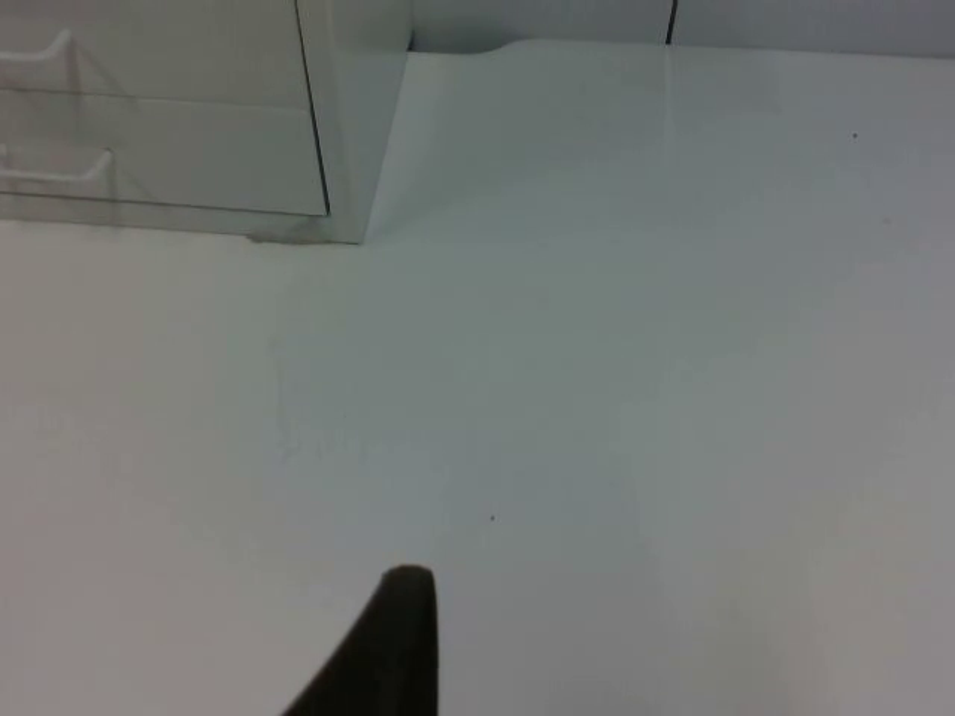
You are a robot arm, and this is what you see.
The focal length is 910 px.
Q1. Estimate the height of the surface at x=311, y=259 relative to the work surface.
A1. 0 millimetres

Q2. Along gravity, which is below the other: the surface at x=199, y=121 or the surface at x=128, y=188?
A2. the surface at x=128, y=188

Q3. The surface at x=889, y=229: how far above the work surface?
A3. 0 millimetres

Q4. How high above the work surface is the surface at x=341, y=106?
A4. 95 millimetres

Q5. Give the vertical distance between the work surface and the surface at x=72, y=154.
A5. 54 millimetres

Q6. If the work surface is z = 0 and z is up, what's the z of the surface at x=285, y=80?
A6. 111 millimetres

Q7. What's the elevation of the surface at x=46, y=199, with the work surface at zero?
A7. 18 millimetres

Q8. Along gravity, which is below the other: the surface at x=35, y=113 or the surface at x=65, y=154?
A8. the surface at x=65, y=154

